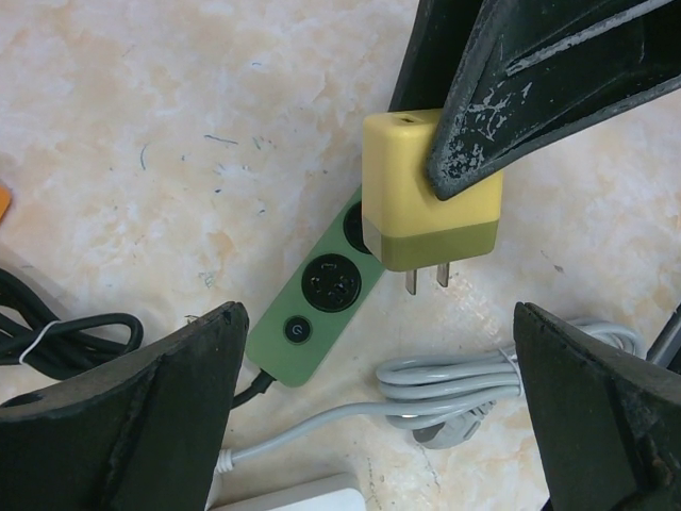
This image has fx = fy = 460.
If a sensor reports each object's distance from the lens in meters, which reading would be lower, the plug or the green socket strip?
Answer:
the plug
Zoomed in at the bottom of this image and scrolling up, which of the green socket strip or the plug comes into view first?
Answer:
the green socket strip
